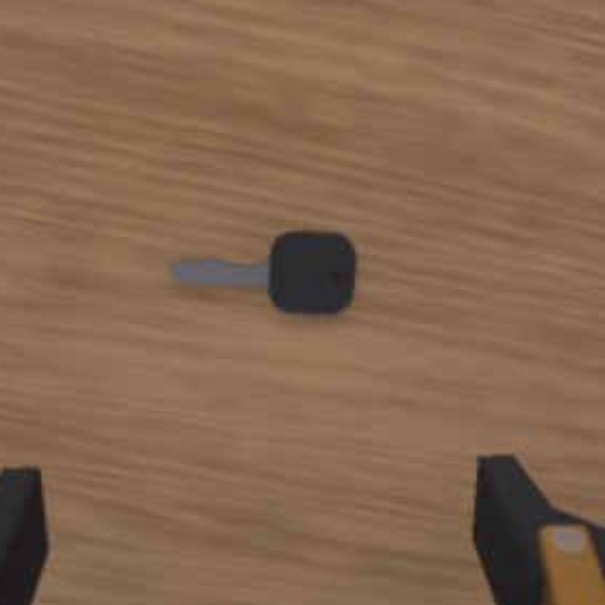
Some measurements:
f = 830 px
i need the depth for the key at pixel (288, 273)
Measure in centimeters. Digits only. 25.8
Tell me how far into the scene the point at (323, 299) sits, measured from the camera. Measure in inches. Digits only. 10.3
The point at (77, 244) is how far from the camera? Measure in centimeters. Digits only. 25.5
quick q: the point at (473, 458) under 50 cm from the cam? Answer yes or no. yes
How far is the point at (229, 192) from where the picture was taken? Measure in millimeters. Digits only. 249
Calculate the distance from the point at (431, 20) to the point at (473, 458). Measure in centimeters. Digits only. 15.0
